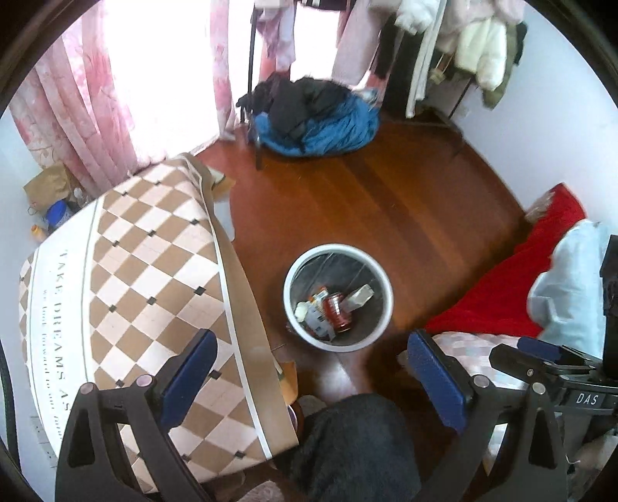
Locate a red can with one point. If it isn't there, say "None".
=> x=337, y=310
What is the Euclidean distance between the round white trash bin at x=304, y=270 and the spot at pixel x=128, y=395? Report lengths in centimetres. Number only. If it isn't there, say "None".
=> 50.3
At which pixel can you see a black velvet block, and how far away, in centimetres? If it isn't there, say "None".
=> None
